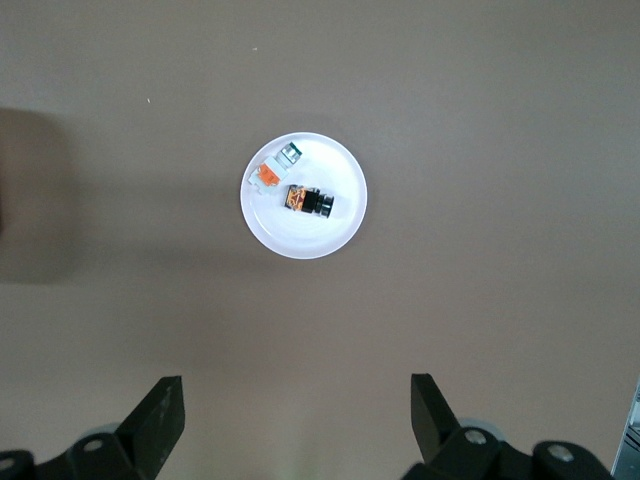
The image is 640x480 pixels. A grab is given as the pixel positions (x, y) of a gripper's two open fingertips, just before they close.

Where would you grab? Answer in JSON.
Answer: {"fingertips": [[306, 217], [312, 179]]}

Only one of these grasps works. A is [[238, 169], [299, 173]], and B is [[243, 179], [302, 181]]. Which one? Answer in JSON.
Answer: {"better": "A", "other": "blocked"}

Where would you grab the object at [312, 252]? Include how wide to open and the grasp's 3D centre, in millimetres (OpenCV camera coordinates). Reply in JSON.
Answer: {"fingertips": [[238, 172], [297, 172]], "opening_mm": 87, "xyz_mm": [-79, -100, 563]}

